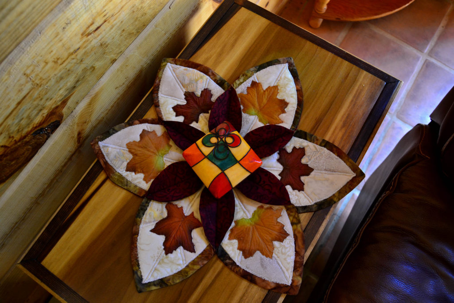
The physical width of the white quilted petal at (155, 242) comes out to 10.6 centimeters.
In real life, the white quilted petal at (155, 242) is about 18.4 centimeters long.
End to end, the cream fabric petal at (258, 260) spans about 18.1 centimeters.
The straight-line distance between the cream fabric petal at (258, 260) and the autumn leaf table topper at (225, 174) is 15.6 centimeters.
